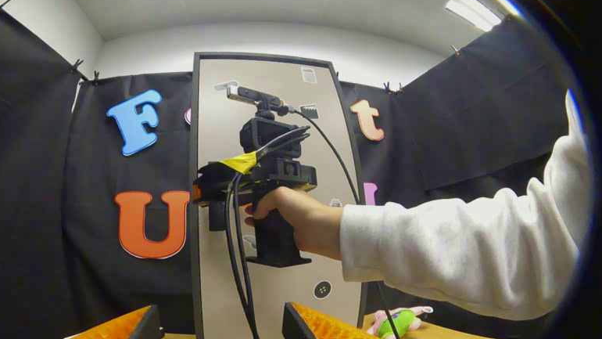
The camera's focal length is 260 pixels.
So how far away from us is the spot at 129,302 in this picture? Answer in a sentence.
The z-distance from the camera to the spot at 129,302 is 634 mm.

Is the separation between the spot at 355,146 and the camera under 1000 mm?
Yes

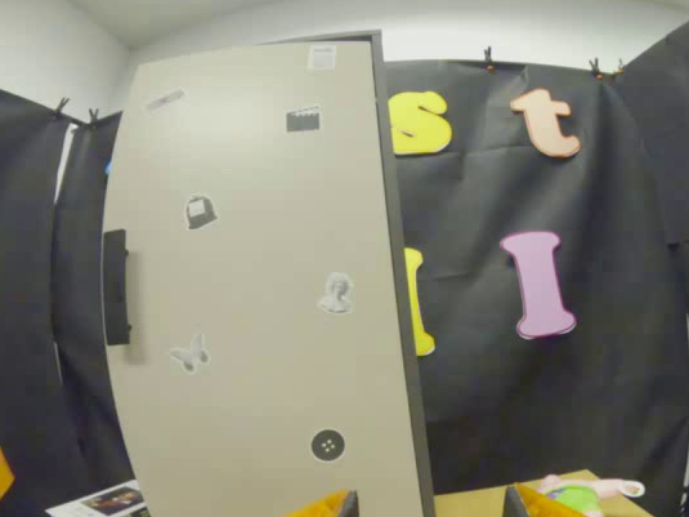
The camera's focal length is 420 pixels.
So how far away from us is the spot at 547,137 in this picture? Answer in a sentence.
The z-distance from the camera to the spot at 547,137 is 1123 mm.

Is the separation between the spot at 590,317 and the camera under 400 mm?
No

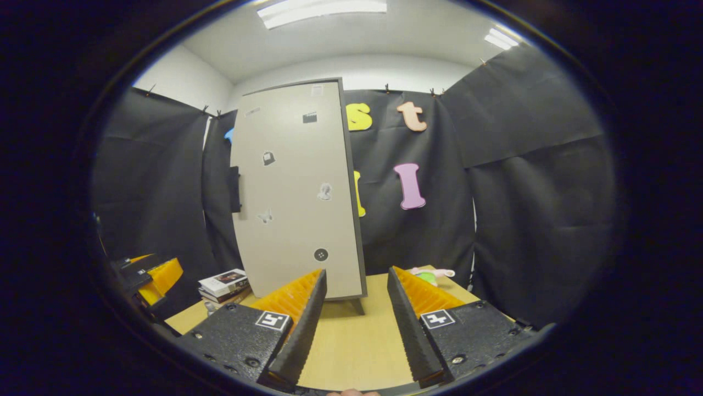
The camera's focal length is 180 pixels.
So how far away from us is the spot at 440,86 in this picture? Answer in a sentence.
The z-distance from the camera to the spot at 440,86 is 1107 mm.

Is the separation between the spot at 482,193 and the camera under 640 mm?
No

